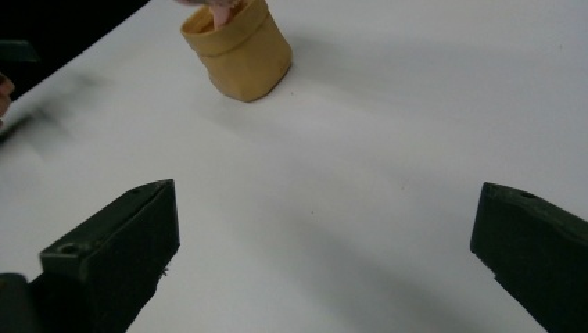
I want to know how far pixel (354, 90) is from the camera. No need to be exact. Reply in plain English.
The estimated depth of pixel (354, 90) from the camera is 26 cm.

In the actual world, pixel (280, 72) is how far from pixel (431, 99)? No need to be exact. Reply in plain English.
Between pixel (280, 72) and pixel (431, 99), the distance is 14 cm.

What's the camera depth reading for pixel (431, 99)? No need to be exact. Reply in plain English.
The camera's distance to pixel (431, 99) comes out to 23 cm.

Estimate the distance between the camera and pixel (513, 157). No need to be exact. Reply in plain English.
Pixel (513, 157) sits 18 cm from the camera.

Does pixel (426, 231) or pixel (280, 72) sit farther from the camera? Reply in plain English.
Out of pixel (426, 231) and pixel (280, 72), the one further from the camera is pixel (280, 72).

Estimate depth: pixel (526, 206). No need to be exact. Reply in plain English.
Pixel (526, 206) lies at roughly 7 cm from the camera.

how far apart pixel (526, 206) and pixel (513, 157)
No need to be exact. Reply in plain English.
The real-world distance between pixel (526, 206) and pixel (513, 157) is approximately 14 cm.

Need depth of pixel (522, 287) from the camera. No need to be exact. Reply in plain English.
Looking through the camera, pixel (522, 287) is about 7 cm away.

